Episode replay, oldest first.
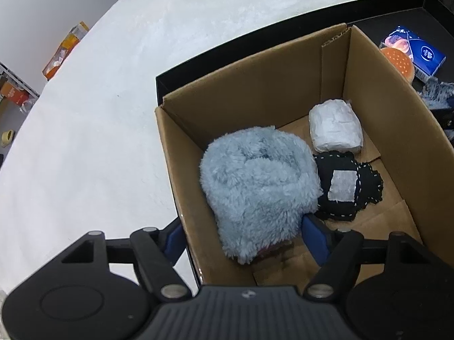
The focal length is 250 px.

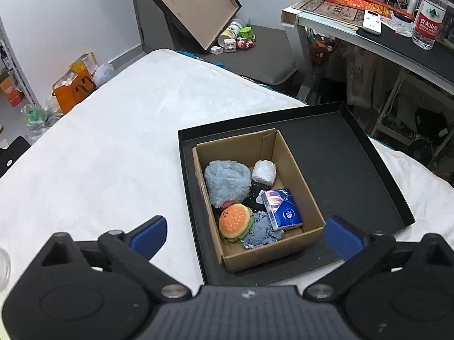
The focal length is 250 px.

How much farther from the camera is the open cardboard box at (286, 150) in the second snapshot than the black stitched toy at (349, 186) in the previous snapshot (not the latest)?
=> 24.3 centimeters
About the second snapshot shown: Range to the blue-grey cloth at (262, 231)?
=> 40.3 centimeters
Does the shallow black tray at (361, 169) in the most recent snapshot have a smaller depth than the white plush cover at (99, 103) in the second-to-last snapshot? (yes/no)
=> no
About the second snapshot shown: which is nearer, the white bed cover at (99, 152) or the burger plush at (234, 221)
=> the burger plush
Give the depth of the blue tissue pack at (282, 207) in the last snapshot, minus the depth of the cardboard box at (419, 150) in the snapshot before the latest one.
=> 27.5 centimeters
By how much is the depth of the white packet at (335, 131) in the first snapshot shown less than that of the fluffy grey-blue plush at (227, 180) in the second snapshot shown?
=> 21.7 centimeters
